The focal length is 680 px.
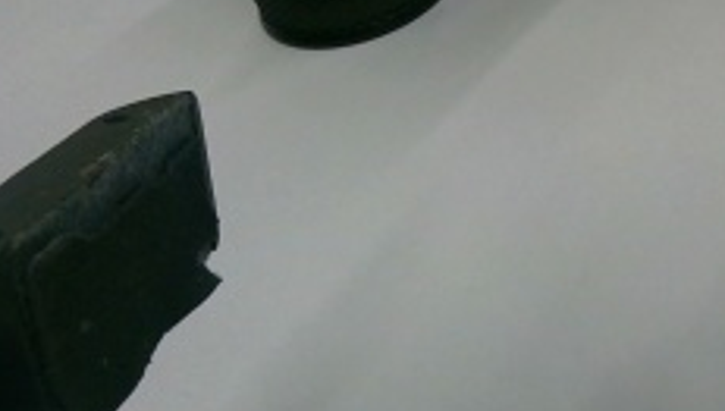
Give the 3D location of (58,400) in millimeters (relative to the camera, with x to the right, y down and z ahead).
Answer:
(-28, 18, 71)

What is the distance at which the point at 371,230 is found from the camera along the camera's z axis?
0.19m

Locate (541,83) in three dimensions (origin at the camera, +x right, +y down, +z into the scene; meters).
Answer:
(0.057, -0.039, 0.211)

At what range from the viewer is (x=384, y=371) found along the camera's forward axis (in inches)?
6.35

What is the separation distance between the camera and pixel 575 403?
14.0 cm

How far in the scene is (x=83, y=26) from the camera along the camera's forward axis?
33.8 cm

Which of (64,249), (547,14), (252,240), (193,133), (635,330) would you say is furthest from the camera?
(547,14)

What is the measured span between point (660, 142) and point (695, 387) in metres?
0.07

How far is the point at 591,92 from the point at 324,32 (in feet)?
0.35

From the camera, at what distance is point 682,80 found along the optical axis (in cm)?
19.2

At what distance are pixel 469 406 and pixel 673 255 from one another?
6.0 centimetres

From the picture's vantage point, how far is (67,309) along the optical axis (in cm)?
7.1

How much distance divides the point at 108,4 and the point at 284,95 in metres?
0.15

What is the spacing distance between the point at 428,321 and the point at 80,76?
208mm

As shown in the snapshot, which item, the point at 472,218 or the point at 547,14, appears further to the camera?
the point at 547,14

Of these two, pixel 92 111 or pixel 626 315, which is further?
pixel 92 111

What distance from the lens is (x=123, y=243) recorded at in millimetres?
79

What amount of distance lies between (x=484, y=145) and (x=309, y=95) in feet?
0.24

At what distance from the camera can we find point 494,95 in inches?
8.44

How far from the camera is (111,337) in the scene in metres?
0.08

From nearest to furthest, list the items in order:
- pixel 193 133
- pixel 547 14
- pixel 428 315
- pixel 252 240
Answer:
1. pixel 193 133
2. pixel 428 315
3. pixel 252 240
4. pixel 547 14

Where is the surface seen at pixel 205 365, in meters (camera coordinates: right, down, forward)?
(-0.037, 0.039, 0.180)

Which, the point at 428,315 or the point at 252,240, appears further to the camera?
the point at 252,240
